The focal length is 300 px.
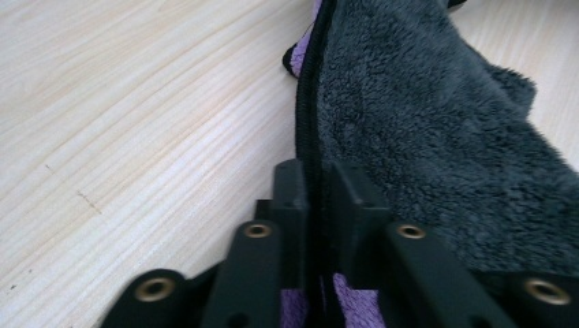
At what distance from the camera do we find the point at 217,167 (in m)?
0.154

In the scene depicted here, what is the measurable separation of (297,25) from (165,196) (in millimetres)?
150

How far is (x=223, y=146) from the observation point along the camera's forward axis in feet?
0.525

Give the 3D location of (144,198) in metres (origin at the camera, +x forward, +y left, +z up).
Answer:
(0.144, 0.071, -0.017)

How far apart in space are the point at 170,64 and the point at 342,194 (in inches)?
6.23

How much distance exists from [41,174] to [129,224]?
58 millimetres

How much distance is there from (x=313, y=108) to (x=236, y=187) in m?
0.054

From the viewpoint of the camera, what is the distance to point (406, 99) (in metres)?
0.148

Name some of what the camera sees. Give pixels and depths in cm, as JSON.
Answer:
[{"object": "black hem", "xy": [310, 103], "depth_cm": 14.2}, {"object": "cloth", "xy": [437, 123], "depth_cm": 14.4}]

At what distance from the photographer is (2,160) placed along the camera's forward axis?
0.506 ft

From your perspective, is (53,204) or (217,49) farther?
(217,49)

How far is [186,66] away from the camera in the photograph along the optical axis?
0.191 meters

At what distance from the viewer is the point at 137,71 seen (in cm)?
18.8

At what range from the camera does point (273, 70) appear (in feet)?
0.621

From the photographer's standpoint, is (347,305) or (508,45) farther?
(508,45)

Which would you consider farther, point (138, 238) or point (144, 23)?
point (144, 23)

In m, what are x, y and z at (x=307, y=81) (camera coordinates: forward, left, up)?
(0.146, -0.009, 0.041)

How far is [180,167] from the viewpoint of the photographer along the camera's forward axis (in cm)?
15.3
